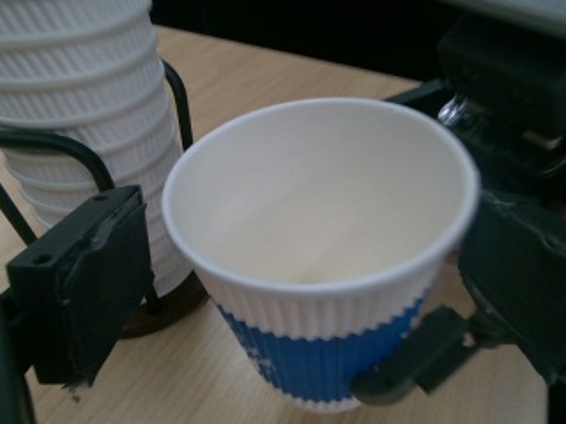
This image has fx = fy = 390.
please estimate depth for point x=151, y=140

172 mm

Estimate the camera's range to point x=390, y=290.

85 mm

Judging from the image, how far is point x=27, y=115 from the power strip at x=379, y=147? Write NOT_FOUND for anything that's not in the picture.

NOT_FOUND

